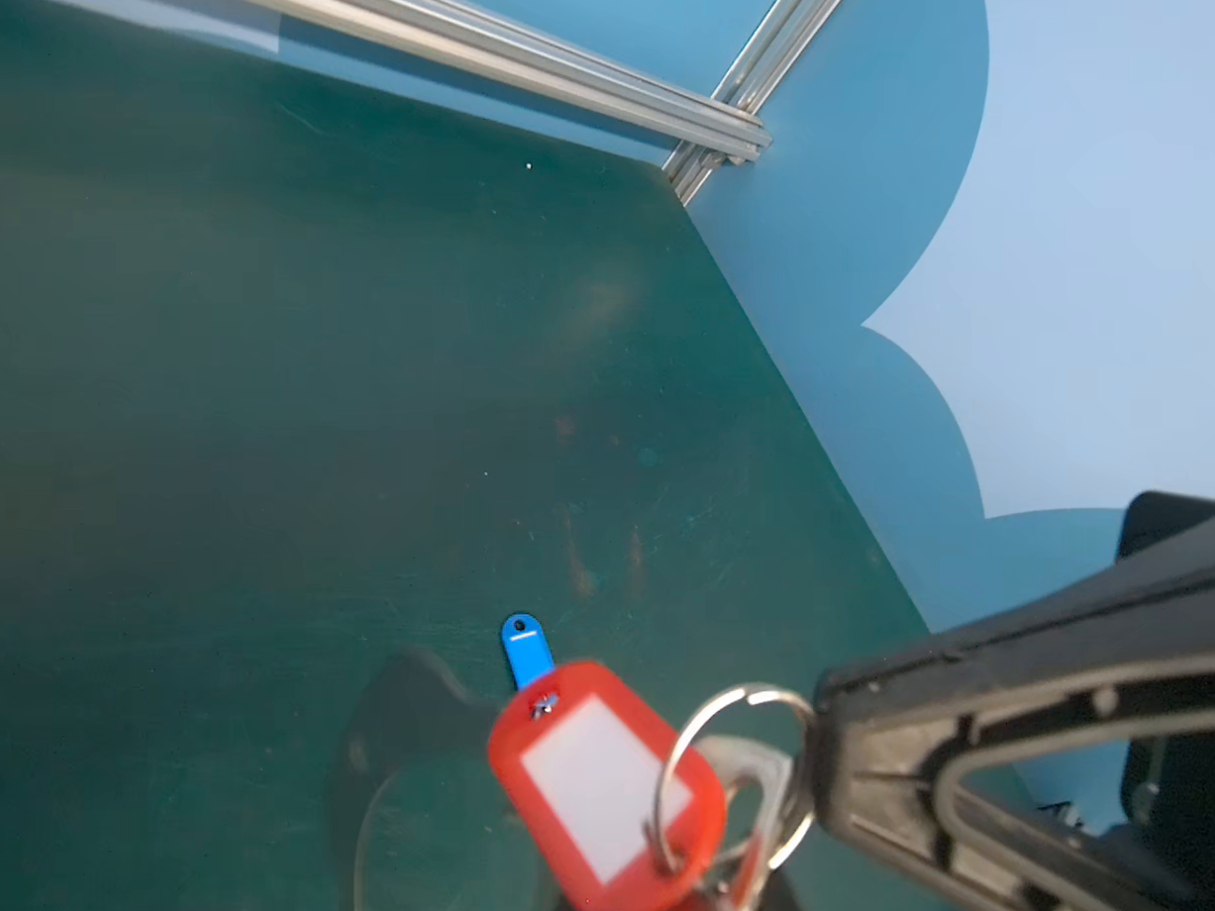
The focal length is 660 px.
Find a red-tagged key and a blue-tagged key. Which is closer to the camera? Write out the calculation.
Red-tagged key: pixel (577, 746), depth ≈ 10.2 cm
Blue-tagged key: pixel (524, 642), depth ≈ 34.6 cm
Comparison: 10.2 < 34.6
Answer: red-tagged key
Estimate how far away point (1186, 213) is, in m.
0.48
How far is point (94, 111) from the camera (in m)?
0.35
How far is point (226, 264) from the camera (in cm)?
34.9
